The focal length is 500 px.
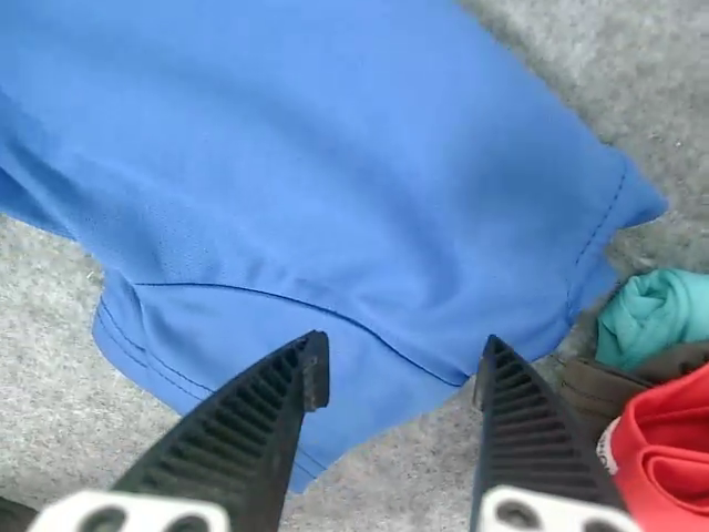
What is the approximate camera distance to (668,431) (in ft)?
0.52

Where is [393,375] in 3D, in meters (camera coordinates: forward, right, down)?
(0.215, 0.019, 0.049)

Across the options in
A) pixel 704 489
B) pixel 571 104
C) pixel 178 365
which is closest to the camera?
pixel 704 489

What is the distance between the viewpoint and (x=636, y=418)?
161 millimetres

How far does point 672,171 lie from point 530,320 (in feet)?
0.24

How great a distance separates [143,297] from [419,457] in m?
0.15

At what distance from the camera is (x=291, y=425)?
0.355 feet

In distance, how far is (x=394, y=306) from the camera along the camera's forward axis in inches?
7.79

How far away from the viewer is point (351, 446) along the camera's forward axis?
0.785ft

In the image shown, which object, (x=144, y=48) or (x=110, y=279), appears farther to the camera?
(x=110, y=279)

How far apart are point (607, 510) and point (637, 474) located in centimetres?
8.2

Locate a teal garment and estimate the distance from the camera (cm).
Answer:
(654, 316), 18.4 cm

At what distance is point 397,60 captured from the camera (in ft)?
0.54

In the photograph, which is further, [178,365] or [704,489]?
[178,365]

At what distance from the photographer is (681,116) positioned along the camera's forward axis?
6.81 inches

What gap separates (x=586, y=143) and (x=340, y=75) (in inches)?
3.44

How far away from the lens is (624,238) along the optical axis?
0.638ft

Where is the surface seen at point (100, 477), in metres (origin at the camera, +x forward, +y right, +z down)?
(0.266, -0.131, 0.114)
